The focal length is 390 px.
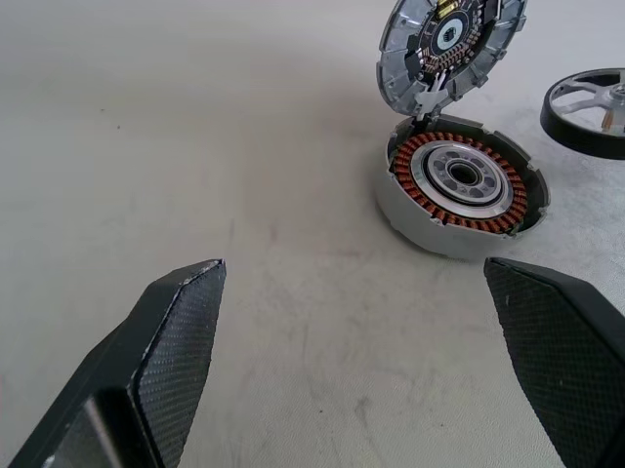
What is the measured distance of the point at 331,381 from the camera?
0.158m

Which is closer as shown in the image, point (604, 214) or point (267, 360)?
point (267, 360)

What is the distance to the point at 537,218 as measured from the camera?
0.656ft

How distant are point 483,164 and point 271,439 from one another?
0.180m

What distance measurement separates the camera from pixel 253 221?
198 millimetres

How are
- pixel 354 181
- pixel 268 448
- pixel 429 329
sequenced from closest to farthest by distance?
pixel 268 448
pixel 429 329
pixel 354 181

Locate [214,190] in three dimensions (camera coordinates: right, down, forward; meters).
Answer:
(-0.053, -0.025, 0.206)

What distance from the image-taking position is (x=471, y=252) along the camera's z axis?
194 mm

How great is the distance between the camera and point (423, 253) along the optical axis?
204mm

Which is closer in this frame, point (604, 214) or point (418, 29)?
point (418, 29)

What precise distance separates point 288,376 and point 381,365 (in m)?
0.040

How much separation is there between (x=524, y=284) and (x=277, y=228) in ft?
0.432

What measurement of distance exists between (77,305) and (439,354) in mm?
157

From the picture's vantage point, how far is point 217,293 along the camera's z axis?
0.096 metres

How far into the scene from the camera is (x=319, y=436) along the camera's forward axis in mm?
145

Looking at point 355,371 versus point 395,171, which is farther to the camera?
point 395,171

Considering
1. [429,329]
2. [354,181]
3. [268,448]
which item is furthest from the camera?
[354,181]

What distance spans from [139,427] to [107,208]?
6.18 inches

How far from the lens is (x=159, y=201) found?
0.646 ft

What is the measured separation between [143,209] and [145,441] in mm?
152

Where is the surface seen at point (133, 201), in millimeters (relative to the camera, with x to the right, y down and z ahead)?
(-91, -18, 194)

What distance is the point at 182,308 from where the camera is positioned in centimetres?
7.3

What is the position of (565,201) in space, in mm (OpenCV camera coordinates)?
(164, -23, 248)
